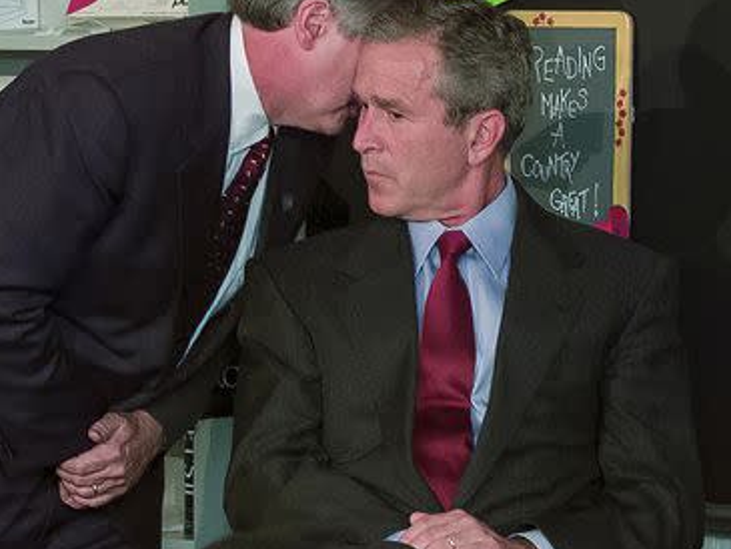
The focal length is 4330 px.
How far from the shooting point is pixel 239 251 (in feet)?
21.2

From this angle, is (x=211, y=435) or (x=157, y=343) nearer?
(x=157, y=343)

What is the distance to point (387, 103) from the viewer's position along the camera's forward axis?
6110mm

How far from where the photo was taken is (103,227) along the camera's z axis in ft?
19.1

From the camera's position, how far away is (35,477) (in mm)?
6113

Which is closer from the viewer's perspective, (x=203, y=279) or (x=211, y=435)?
(x=203, y=279)

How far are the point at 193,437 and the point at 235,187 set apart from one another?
1438mm

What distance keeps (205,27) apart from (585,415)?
795 millimetres

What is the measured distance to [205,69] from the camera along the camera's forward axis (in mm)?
5902

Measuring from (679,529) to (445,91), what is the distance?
2.30 ft

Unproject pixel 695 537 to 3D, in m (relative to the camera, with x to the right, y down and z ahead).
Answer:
(0.47, 0.37, 6.14)

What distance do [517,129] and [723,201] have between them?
0.84m

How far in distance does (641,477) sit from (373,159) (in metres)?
0.60

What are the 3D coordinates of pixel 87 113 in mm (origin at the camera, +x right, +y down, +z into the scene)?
(-367, -213, 5711)

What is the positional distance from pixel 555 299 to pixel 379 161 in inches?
12.6

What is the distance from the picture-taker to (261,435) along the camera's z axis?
6.24 m

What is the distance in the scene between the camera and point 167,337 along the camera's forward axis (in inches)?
241

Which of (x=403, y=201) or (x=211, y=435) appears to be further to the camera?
(x=211, y=435)

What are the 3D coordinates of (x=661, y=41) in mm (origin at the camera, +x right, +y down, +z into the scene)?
(482, -380, 7070)

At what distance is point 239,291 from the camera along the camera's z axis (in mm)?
6557

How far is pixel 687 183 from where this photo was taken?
7.07 meters
